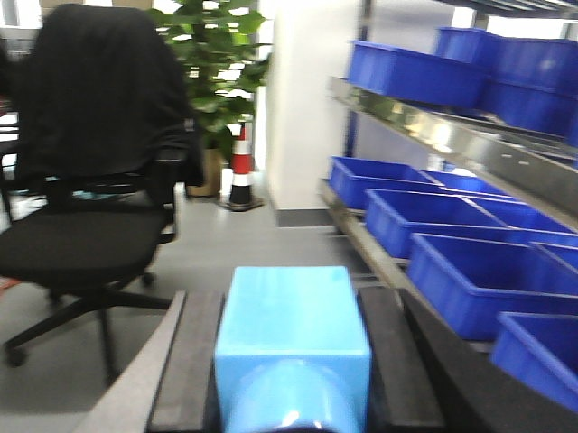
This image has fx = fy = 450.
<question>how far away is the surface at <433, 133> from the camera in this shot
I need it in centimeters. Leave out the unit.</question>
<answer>131</answer>
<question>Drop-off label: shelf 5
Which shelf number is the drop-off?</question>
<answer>Shelf 5</answer>
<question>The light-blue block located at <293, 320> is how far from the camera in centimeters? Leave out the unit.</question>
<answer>10</answer>
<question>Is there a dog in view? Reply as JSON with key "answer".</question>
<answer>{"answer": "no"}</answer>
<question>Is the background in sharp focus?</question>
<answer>No, the background is somewhat blurry.</answer>
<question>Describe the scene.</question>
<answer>A gripper holds a light-blue object at the bottom of the view, in a room with a grey floor. A black office chair with dark fabric draped over it stands on the left, and shelves of blue bins line the right. A leafy green plant and a red-and-white striped post are in the background.</answer>
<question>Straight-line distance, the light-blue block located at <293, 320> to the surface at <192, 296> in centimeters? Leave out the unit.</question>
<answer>3</answer>
